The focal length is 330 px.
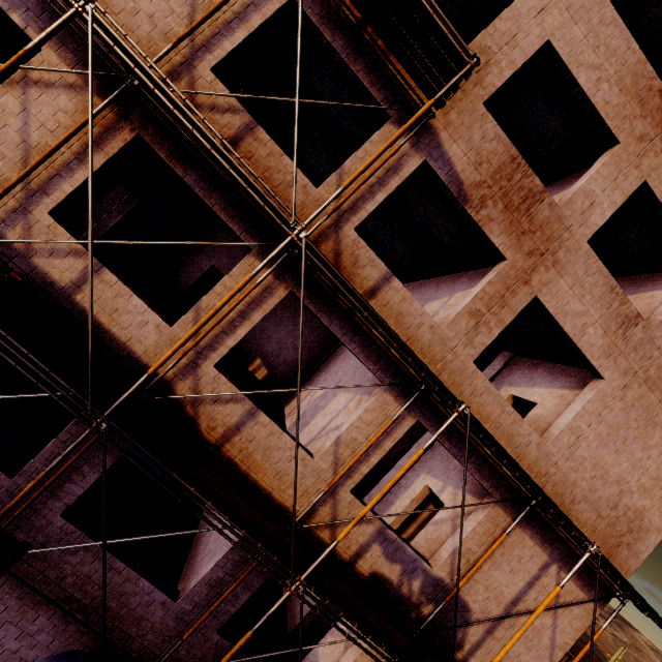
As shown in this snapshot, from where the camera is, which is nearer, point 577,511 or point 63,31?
point 63,31

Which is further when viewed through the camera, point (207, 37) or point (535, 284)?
point (535, 284)

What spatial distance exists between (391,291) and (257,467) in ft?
15.3

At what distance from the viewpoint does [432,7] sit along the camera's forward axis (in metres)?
5.24

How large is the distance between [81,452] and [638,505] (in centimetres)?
1304

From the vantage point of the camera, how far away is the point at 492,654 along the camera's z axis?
8.15m

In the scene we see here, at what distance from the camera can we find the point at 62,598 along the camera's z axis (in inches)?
253

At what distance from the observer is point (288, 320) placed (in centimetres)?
1474

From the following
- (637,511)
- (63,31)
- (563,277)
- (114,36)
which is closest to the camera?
(114,36)

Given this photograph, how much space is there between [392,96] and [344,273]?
3788mm

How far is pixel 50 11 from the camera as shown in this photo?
19.0 ft

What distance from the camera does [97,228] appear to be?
8.55 metres

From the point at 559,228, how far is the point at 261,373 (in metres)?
11.8

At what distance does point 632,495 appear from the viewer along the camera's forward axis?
8.55 meters

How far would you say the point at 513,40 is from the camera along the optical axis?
7227 mm

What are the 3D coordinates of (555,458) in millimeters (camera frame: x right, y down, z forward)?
(5501, 3124, 8094)

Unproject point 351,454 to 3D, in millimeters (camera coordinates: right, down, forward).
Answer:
(440, 2696, 7219)

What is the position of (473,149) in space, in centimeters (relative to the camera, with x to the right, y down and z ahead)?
(311, -397, 723)

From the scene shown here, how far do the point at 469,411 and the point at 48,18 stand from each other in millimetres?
10009

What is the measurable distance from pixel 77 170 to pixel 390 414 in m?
7.71

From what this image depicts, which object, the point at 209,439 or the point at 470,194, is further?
the point at 470,194

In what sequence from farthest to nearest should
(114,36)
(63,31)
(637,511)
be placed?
(637,511) → (63,31) → (114,36)

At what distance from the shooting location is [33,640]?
6395 millimetres
